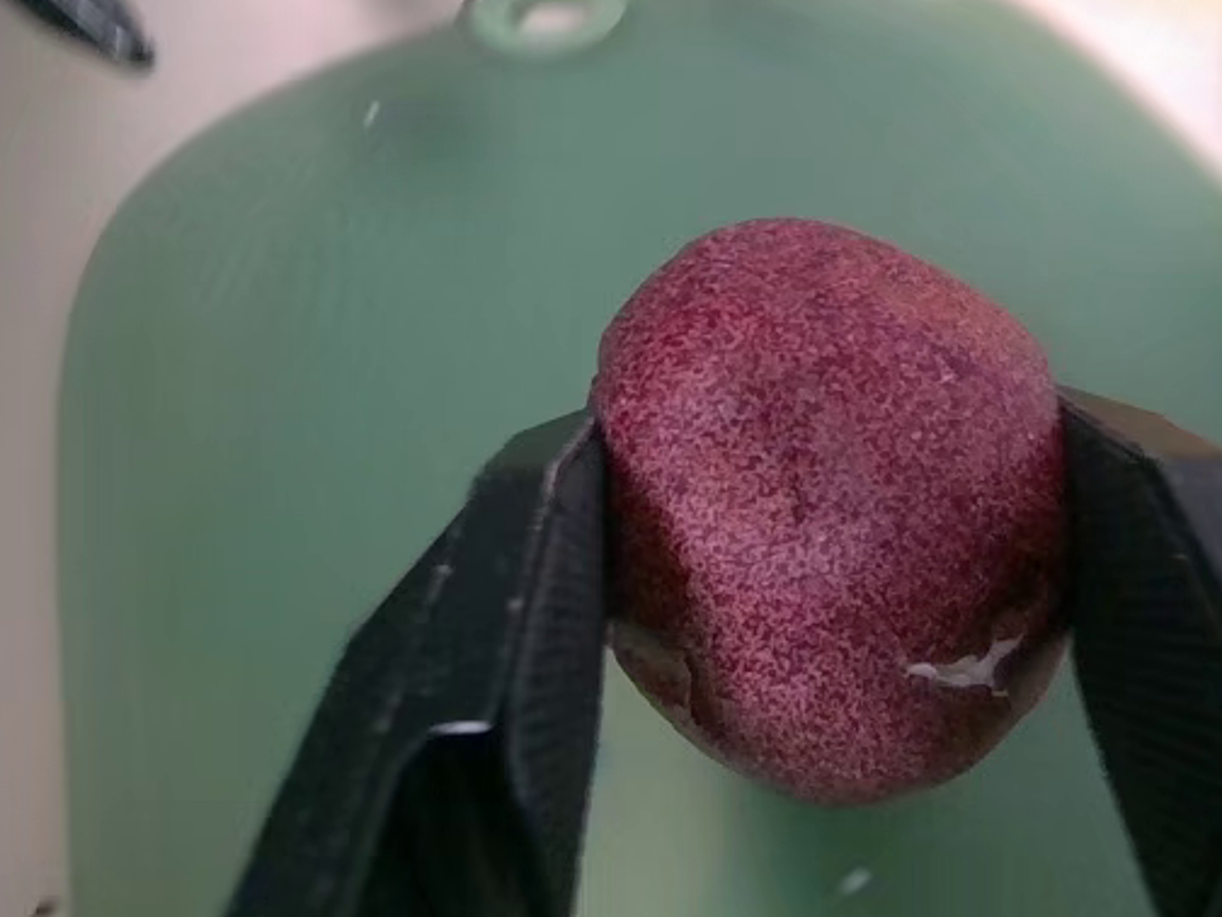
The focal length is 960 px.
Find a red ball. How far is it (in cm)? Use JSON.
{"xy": [830, 423], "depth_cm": 8.2}
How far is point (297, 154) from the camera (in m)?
0.194
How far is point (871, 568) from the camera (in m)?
0.079
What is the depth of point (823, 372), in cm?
8.4
